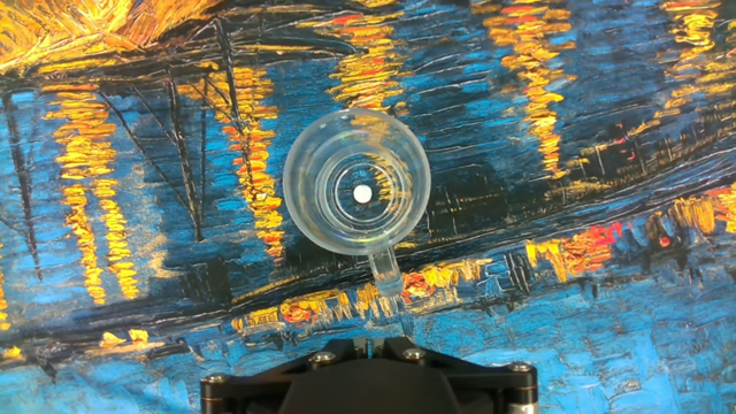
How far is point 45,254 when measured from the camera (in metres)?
0.455

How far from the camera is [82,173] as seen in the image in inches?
17.92

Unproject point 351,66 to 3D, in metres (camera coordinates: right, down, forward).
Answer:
(-0.018, -0.129, 0.452)

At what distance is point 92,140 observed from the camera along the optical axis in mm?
455

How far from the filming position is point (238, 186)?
17.81 inches

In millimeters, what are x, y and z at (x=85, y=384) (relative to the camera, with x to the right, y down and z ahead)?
(-249, 148, 452)

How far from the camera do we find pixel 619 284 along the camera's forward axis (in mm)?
443

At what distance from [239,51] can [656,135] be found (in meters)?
0.365

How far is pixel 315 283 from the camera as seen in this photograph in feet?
1.472

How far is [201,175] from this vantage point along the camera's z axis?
1.486ft

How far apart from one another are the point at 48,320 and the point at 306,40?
13.03 inches

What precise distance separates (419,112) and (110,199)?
0.279 metres

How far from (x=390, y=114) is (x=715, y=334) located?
33.4cm

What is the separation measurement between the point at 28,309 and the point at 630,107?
1.805 feet

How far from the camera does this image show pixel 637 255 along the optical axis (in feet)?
1.455

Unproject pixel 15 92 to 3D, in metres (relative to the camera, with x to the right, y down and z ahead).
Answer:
(-0.314, -0.107, 0.457)

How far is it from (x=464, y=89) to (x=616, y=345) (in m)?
0.254

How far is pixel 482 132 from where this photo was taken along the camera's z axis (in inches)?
17.65
